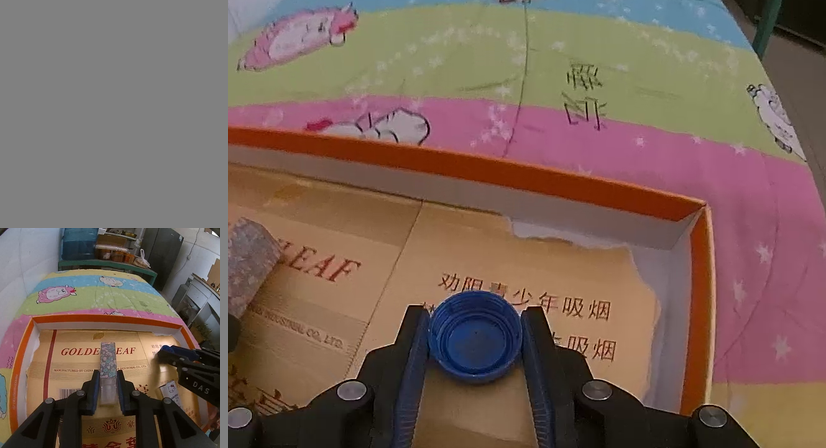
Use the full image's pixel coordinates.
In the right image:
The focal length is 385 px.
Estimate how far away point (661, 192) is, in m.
0.123
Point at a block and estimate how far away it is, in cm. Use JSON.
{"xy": [236, 267], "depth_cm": 13.3}
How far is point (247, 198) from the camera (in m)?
0.178
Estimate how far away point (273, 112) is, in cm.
22.3
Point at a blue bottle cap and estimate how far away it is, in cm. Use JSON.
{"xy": [475, 342], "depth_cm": 12.4}
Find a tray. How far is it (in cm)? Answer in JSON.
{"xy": [696, 289], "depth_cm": 11.0}
